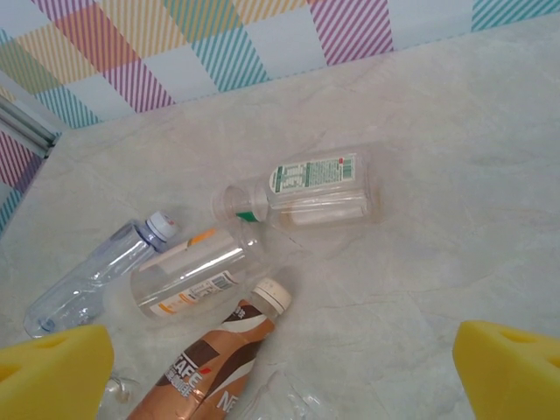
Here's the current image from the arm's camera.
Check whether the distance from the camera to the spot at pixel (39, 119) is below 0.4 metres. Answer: no
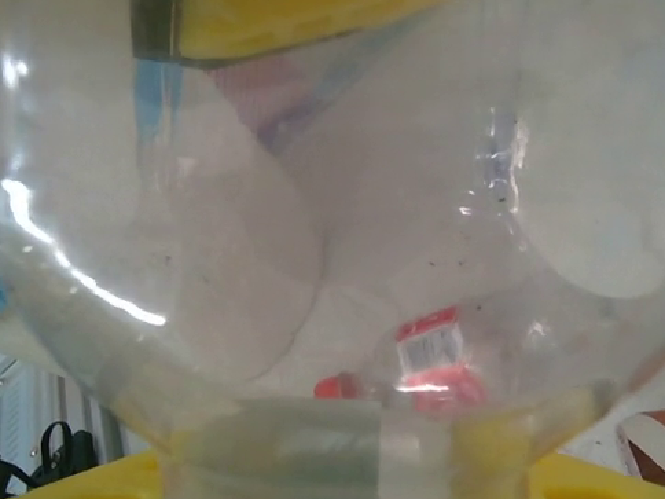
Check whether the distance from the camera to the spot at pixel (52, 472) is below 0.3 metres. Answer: no
